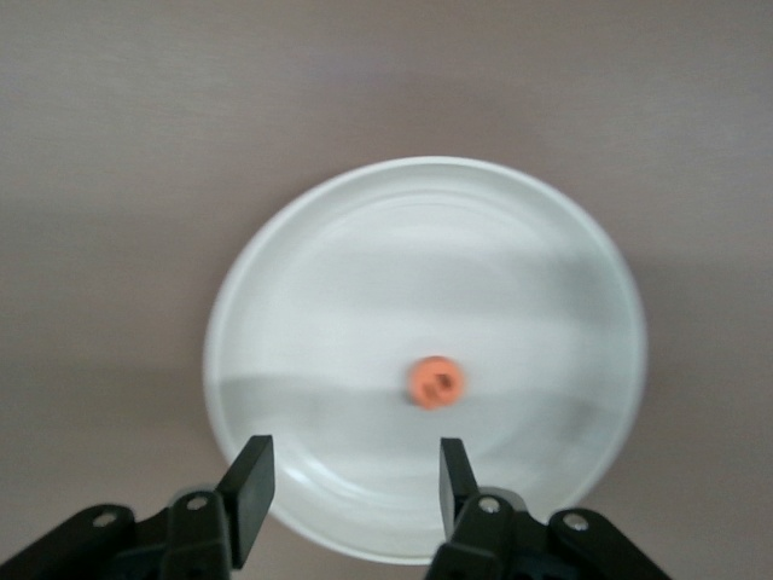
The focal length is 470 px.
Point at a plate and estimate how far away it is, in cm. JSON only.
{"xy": [406, 260], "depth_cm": 22.1}
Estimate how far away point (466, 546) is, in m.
0.10
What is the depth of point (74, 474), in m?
0.24
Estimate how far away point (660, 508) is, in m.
0.27
